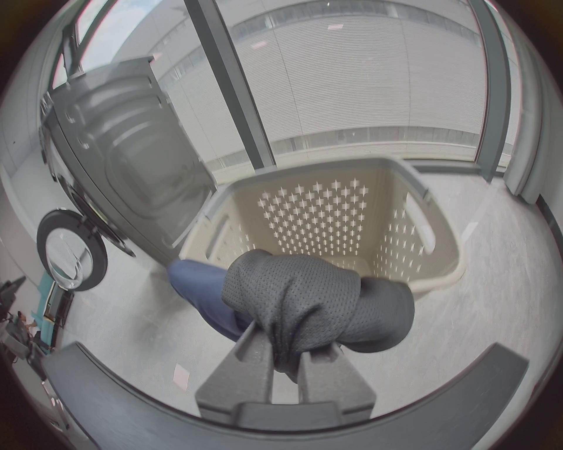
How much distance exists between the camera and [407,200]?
0.692 ft

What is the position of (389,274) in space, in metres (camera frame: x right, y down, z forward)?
(0.246, 0.114, 0.292)

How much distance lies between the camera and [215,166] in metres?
1.018

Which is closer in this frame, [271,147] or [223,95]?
[223,95]

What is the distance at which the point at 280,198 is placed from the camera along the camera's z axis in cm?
35.5

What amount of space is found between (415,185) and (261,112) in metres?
0.811

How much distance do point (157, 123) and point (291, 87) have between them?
0.612 meters

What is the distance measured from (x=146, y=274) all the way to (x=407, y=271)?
124.8 cm

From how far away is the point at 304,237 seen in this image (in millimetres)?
451

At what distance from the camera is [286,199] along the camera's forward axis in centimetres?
35.7

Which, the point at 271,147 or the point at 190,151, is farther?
the point at 271,147

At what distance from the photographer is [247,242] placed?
40.3 cm

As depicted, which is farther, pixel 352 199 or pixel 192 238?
pixel 352 199

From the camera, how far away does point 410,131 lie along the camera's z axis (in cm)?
60.4

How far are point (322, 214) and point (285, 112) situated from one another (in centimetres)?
65.2

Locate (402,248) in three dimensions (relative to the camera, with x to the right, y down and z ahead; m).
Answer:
(0.227, 0.046, 0.238)

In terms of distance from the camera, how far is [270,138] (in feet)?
2.658

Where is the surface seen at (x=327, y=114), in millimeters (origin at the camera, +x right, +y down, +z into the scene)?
(237, -566, 661)

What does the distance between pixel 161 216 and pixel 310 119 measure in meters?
0.803

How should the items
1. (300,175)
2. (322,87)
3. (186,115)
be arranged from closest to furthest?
1. (300,175)
2. (322,87)
3. (186,115)

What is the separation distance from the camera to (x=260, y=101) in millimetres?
656

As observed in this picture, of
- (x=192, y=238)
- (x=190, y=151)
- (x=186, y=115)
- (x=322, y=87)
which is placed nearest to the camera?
(x=192, y=238)

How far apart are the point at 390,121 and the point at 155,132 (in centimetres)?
103.2
